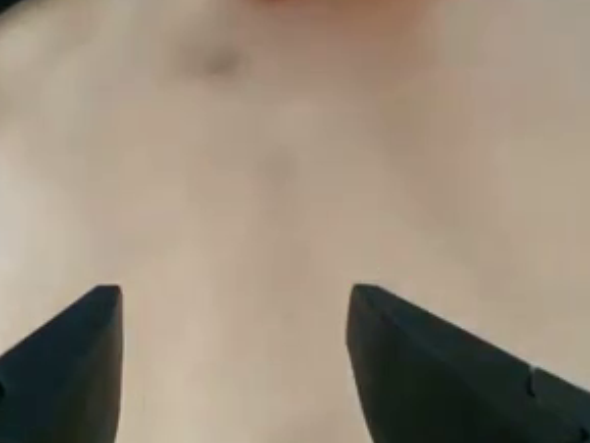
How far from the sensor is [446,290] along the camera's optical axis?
27.1cm

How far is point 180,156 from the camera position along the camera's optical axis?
35.9cm

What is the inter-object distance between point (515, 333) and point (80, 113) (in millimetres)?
288

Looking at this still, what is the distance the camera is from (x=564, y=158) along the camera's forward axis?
0.28m

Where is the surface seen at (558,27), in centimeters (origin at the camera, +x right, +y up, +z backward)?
(11.7, 8.8, -32.2)

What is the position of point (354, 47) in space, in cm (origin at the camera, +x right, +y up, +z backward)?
(3.0, 9.2, -35.8)

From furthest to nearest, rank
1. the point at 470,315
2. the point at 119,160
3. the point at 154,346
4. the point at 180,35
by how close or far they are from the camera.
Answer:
the point at 180,35, the point at 119,160, the point at 154,346, the point at 470,315

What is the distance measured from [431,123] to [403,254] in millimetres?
68

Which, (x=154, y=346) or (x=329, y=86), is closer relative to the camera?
(x=154, y=346)

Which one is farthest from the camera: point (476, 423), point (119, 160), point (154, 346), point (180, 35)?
point (180, 35)

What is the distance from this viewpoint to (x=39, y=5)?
19.87 inches

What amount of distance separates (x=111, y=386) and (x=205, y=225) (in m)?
0.24

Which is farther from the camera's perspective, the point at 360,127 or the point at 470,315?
the point at 360,127

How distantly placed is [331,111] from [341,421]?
0.508 ft

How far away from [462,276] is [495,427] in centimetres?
20.5

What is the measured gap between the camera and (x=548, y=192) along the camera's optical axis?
0.918 feet

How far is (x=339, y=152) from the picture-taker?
1.064 ft

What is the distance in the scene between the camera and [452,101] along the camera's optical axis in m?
0.32

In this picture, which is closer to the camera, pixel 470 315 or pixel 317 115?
pixel 470 315

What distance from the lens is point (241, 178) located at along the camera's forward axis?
0.34 metres

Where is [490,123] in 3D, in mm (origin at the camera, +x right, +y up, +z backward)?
(83, 43, -306)

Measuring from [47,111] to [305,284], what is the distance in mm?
238

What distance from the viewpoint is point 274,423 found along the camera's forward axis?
263 millimetres
